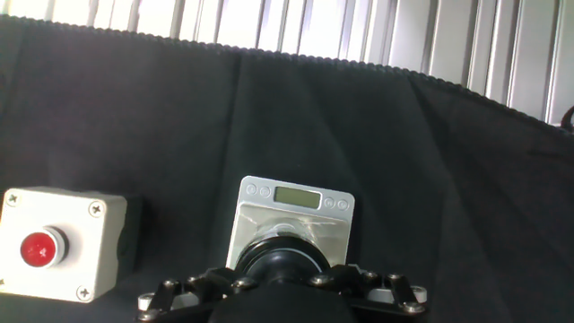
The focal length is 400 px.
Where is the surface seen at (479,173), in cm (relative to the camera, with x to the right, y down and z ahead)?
(17.8, 1.5, 38.3)

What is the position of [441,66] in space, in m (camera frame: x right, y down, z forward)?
(0.146, -0.088, 0.391)

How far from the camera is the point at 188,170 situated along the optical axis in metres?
0.379

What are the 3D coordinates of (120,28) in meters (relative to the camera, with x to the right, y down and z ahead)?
(-0.160, -0.123, 0.385)

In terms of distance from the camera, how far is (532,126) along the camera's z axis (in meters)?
0.383

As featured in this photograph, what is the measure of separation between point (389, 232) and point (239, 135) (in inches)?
6.61

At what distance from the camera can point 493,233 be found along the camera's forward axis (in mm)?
381

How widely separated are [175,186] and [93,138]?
87 millimetres

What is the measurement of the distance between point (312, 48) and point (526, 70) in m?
0.208

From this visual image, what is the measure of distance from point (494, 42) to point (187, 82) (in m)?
0.297

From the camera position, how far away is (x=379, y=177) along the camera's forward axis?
38.1 centimetres

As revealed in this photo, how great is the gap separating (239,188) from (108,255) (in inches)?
4.85

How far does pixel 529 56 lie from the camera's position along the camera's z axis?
0.394 m

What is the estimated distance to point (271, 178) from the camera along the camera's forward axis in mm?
379

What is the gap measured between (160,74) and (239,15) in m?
0.093

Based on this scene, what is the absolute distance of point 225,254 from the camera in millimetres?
375

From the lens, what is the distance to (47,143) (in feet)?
1.236

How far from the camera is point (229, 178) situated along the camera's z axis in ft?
1.244
